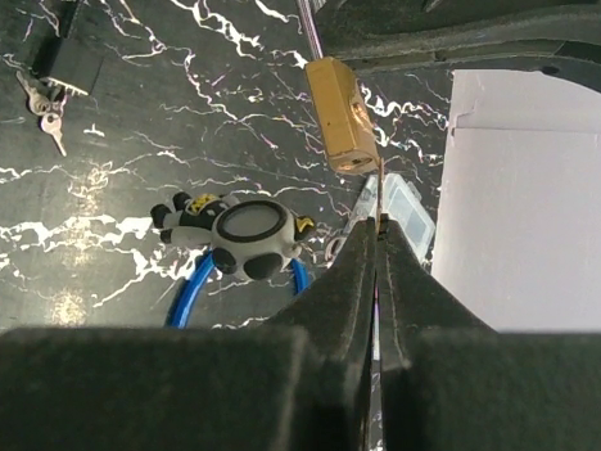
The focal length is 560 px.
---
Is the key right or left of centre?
left

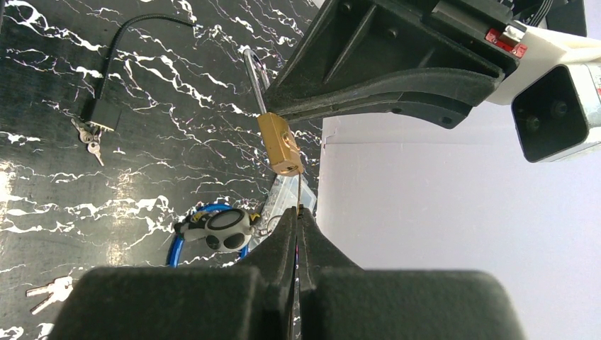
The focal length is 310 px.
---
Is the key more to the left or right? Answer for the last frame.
left

